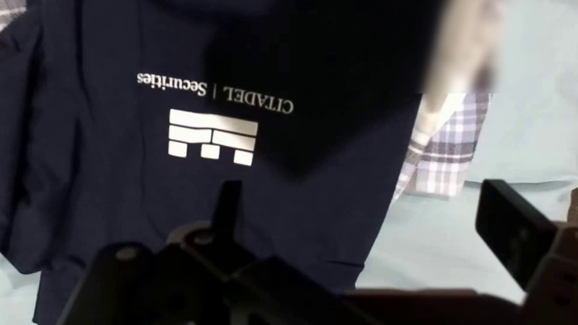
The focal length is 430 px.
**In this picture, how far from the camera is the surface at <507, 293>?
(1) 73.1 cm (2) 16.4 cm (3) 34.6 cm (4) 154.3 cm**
3

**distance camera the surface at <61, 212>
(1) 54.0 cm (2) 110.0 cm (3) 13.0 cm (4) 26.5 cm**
4

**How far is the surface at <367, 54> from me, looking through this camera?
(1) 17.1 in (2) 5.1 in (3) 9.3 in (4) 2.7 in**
3

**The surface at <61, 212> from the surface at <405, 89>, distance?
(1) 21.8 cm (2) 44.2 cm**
1

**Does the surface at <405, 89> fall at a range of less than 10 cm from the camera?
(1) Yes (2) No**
2

